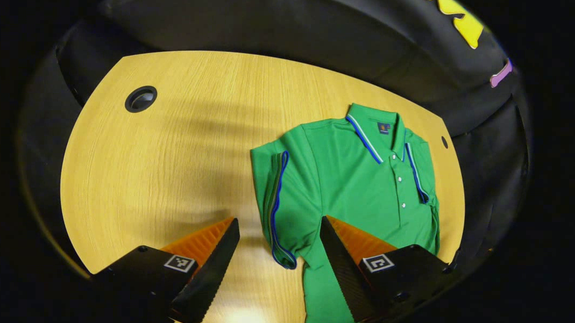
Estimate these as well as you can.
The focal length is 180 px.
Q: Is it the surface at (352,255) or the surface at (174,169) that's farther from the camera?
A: The surface at (174,169).
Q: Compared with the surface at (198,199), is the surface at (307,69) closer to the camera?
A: No.
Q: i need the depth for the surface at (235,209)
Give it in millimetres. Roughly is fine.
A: 169 millimetres.
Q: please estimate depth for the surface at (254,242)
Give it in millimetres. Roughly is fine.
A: 162 millimetres.
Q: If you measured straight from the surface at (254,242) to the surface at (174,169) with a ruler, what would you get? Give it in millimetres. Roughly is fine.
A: 125 millimetres.
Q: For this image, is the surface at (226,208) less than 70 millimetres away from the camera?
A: No.
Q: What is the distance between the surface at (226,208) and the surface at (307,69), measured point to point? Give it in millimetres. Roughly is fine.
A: 310 millimetres.
